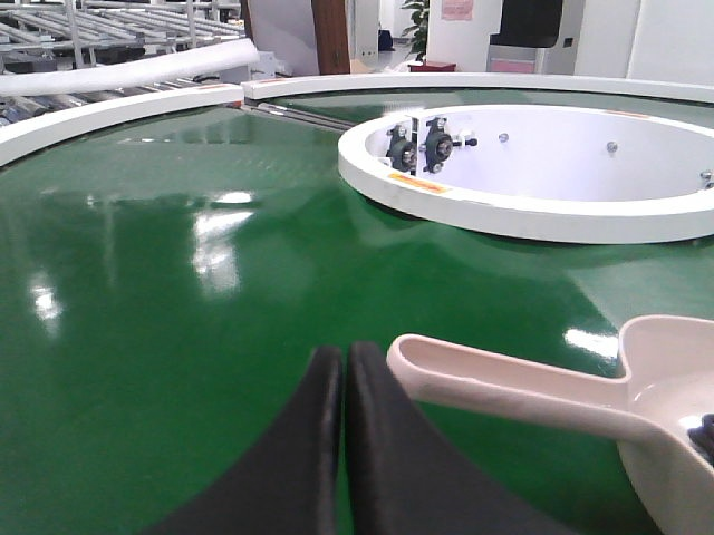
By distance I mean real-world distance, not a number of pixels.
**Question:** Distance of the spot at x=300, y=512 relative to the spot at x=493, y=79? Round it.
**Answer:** about 166 cm

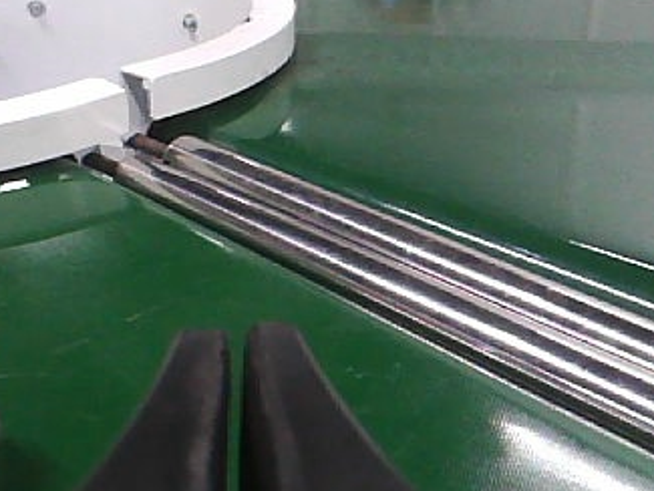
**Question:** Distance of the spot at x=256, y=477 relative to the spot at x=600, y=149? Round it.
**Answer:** about 61 cm

